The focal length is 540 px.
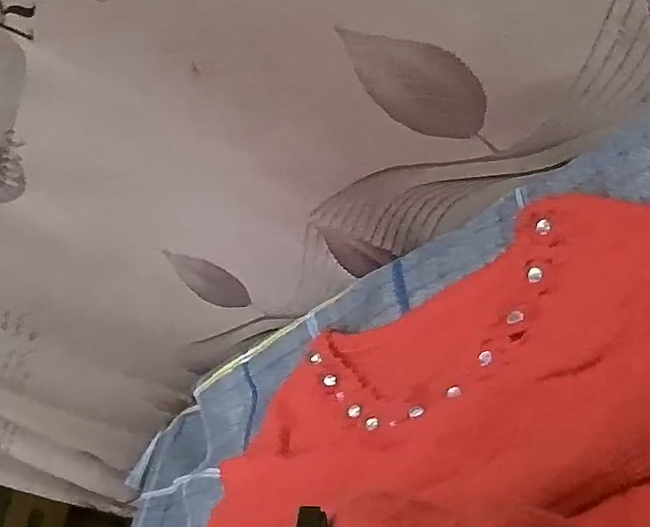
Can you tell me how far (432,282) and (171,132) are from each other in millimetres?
189

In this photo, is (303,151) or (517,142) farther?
(303,151)

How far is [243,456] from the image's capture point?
41.8cm

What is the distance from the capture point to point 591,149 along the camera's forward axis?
0.883 ft

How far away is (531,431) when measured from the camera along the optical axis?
18.9 centimetres

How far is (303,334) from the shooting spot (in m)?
0.446

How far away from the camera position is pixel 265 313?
502 mm

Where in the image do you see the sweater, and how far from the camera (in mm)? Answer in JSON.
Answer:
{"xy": [559, 420], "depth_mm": 180}

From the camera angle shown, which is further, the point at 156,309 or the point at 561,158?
the point at 156,309

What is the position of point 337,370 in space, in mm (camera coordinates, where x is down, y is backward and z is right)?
(74, -370, 9)

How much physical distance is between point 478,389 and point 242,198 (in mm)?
212

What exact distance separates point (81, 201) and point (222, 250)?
0.125 m

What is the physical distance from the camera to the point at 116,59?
27.5 centimetres

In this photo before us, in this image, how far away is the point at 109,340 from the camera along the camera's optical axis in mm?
562

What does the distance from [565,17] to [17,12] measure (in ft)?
0.902

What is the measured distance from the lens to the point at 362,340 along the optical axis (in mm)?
363

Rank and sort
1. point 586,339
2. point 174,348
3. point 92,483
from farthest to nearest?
1. point 92,483
2. point 174,348
3. point 586,339

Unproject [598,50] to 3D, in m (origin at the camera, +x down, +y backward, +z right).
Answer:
(-0.112, -0.229, 0.130)
